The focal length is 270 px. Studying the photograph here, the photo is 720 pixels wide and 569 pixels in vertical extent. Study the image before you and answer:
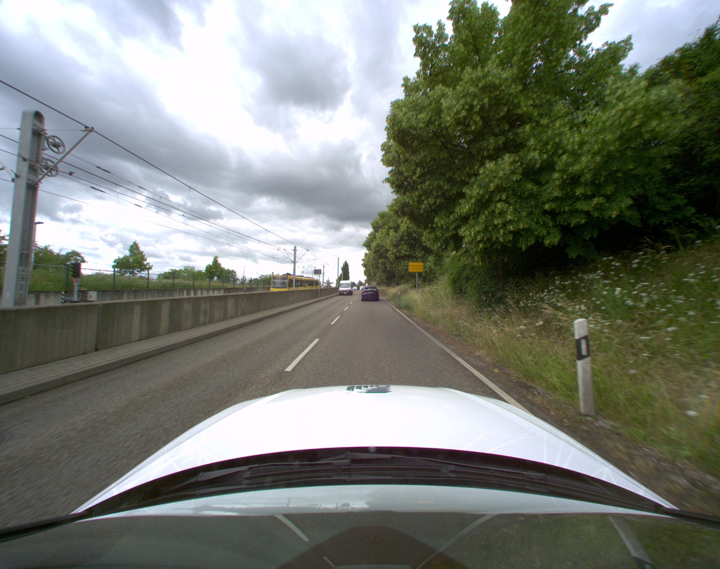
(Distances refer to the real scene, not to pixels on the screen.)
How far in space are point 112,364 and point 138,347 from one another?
113 cm

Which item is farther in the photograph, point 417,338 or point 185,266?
point 185,266

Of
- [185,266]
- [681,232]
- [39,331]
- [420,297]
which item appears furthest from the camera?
[185,266]

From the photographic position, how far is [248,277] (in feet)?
116

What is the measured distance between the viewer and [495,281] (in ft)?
31.7

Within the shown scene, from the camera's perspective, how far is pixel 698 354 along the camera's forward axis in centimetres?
389

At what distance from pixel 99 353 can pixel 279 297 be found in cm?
1235

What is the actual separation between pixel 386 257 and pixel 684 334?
20254 mm

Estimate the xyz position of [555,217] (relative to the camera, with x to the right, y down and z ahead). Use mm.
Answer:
(4692, -1598, 6632)

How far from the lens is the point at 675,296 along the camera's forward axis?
189 inches

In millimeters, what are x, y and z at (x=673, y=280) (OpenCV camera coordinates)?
(6130, -41, 5356)

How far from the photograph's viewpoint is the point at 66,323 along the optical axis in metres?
5.25

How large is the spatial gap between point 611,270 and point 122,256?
35.3 m

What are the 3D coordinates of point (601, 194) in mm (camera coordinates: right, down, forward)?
(5103, -1881, 5820)

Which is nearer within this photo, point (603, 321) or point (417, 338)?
point (603, 321)

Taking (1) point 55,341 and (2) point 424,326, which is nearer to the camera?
(1) point 55,341

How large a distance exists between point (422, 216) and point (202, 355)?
25.7 feet

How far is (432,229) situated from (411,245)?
12.3 metres

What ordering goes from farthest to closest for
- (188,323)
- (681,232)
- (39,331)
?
1. (188,323)
2. (681,232)
3. (39,331)

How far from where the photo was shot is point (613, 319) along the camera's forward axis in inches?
201

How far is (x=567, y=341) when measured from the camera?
4566mm

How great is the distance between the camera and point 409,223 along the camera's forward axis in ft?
34.3

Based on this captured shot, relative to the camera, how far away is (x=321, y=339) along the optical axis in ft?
25.0
